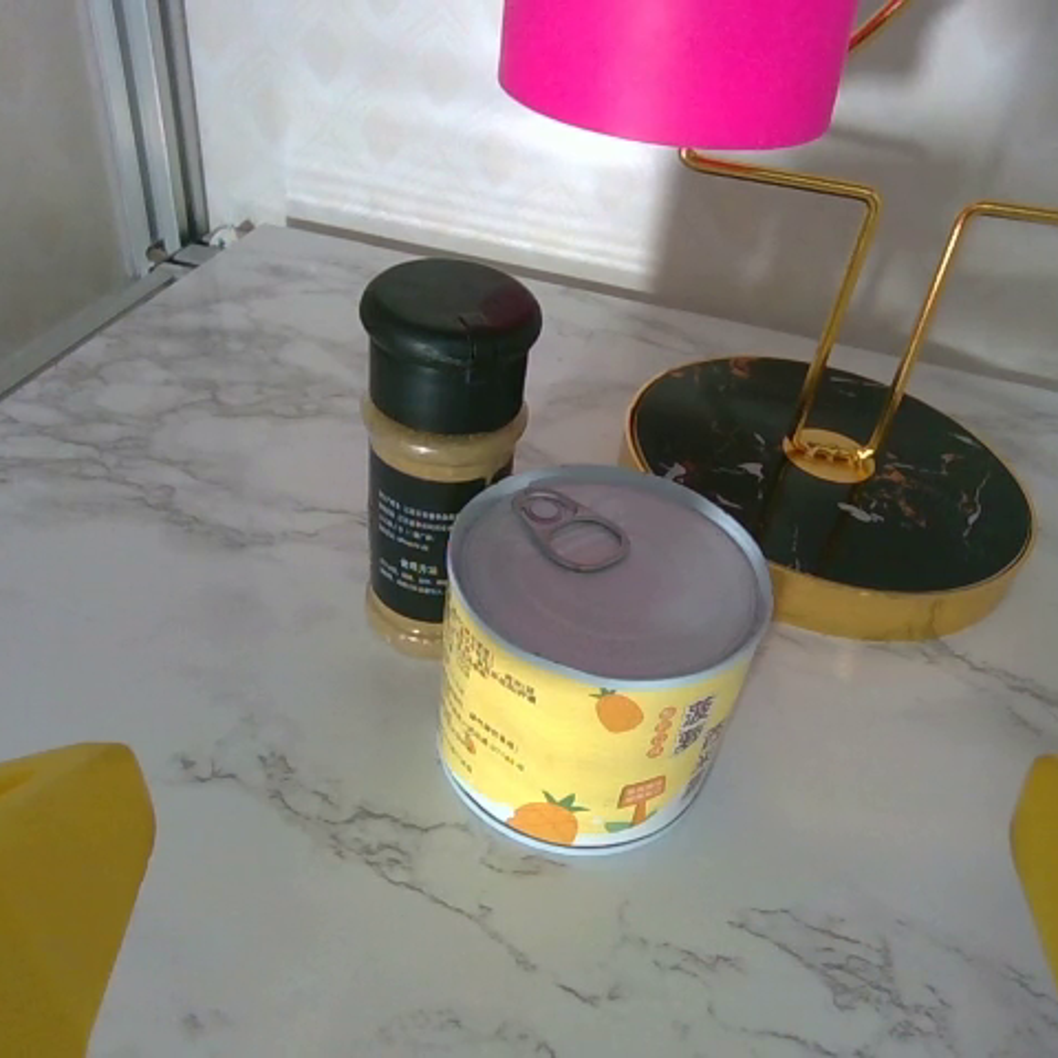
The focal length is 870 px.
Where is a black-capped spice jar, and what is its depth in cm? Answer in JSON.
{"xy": [446, 452], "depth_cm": 20.1}
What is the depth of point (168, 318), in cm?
37.9
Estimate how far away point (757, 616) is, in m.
0.19
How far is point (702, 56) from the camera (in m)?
0.18
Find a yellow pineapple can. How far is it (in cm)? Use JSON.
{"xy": [602, 664], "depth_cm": 17.5}
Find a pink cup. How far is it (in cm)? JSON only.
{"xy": [675, 62], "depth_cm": 18.1}
